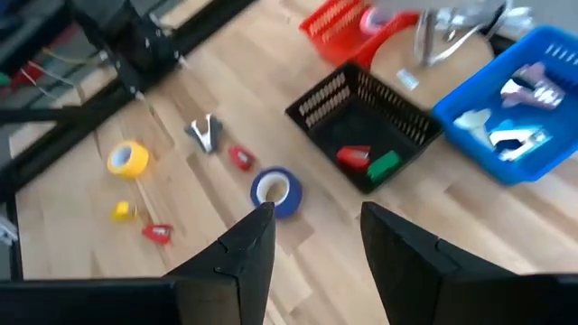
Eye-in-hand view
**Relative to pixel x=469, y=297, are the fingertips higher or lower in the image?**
Higher.

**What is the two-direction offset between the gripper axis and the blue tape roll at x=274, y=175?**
Left by 3.7 centimeters, then down by 8.8 centimeters.

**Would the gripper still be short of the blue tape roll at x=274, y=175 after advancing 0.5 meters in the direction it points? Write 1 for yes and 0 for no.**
0

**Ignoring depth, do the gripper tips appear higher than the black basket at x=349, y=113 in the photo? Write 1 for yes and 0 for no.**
0.

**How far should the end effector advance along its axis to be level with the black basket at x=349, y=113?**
29.8 centimeters.

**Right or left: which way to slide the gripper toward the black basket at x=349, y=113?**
Right.

